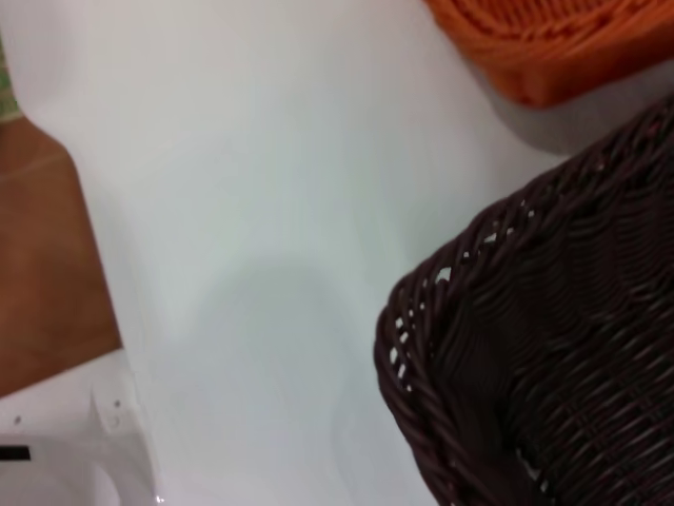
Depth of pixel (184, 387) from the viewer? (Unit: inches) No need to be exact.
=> 13 inches
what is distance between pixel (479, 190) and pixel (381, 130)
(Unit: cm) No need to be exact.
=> 6 centimeters
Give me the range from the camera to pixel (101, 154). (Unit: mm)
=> 371 millimeters
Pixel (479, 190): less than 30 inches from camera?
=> Yes
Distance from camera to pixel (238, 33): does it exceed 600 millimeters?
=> No
